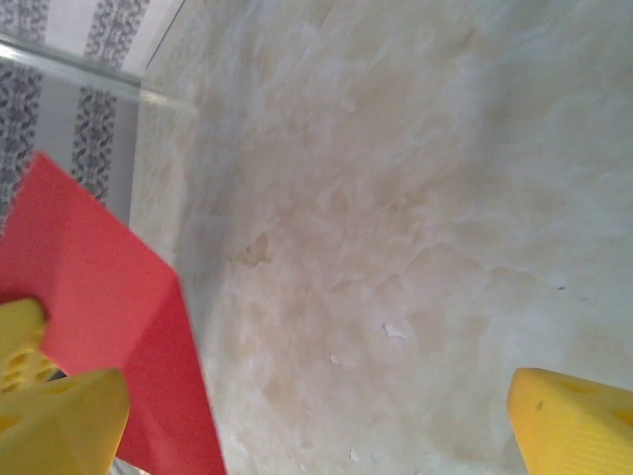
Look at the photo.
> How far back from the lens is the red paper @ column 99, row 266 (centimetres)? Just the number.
18.7
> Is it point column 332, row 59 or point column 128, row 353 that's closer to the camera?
point column 128, row 353
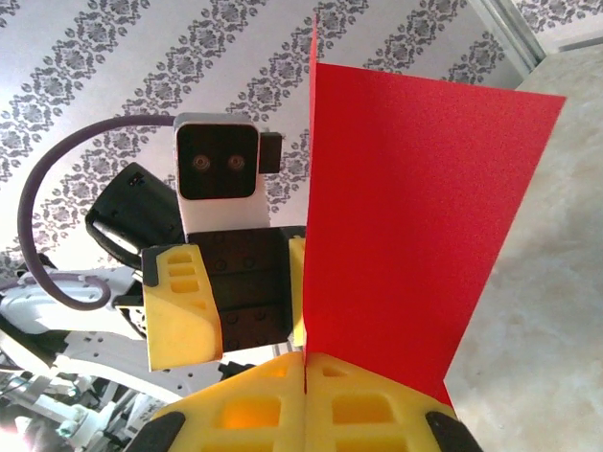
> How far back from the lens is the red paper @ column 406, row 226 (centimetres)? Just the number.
10.1
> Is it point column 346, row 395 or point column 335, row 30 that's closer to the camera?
point column 346, row 395
